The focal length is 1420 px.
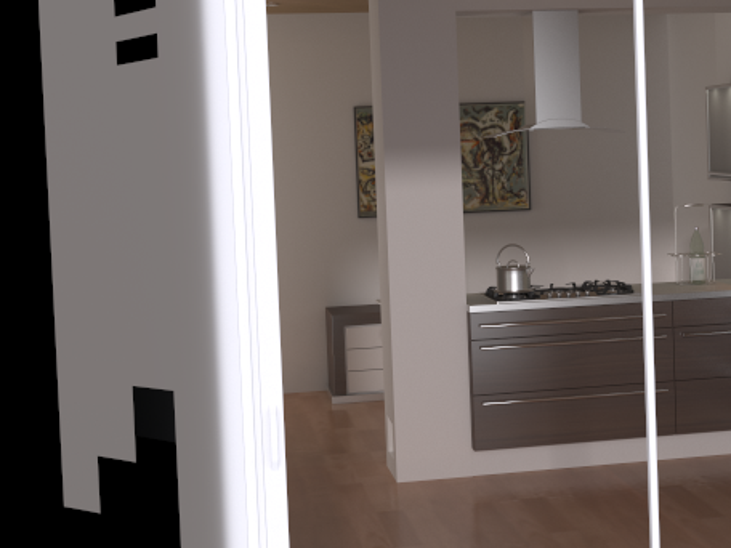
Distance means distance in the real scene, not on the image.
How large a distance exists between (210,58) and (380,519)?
3.48 meters

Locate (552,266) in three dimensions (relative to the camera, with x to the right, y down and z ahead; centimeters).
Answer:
(138, -5, 1046)

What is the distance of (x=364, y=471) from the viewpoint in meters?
7.73

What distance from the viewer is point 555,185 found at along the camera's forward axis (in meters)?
10.4

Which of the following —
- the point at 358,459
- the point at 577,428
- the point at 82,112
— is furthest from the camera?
the point at 358,459

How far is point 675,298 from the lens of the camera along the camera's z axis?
746 centimetres

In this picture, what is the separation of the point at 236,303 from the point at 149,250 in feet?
0.86

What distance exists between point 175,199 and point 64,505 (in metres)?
0.84

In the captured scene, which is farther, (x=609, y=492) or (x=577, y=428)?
(x=577, y=428)

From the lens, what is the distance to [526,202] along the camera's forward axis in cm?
1038

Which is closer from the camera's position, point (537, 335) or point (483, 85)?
point (537, 335)

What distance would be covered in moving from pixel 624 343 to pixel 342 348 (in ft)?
9.18

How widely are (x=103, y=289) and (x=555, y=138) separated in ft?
23.0

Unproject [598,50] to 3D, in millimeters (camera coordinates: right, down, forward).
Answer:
(1721, -1655, 10361)

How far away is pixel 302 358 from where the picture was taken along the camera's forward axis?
33.8ft

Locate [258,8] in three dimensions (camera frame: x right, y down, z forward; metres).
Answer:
(-0.28, -0.70, 3.79)

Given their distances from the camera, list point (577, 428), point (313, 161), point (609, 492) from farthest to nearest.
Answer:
point (313, 161)
point (577, 428)
point (609, 492)

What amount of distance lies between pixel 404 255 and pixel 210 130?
364 centimetres

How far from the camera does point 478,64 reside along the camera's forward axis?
404 inches

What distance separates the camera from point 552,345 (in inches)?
290

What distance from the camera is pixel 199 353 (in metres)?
3.82

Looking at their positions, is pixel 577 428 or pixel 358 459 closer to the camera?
pixel 577 428

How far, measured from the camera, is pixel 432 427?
7446 millimetres
